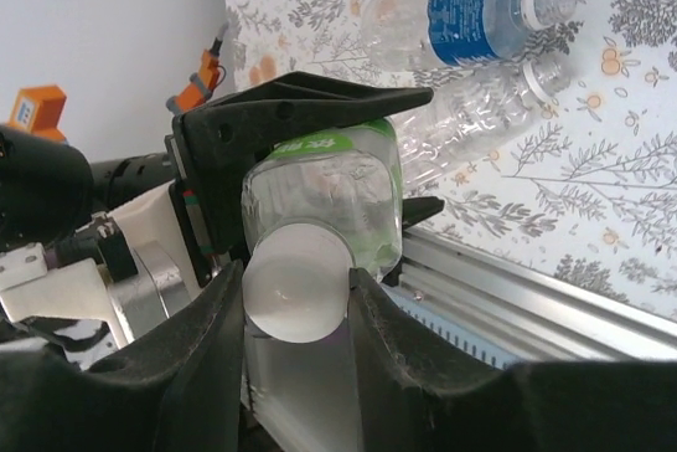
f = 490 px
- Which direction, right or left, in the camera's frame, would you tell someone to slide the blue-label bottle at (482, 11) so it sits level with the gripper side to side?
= left
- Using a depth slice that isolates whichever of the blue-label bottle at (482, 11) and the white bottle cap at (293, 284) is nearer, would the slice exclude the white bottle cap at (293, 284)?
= no
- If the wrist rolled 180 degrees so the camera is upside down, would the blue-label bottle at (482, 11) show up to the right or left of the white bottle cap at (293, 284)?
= left
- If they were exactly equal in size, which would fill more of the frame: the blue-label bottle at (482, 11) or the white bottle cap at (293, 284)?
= the white bottle cap
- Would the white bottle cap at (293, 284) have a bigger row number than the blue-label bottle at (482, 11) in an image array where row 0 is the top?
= yes
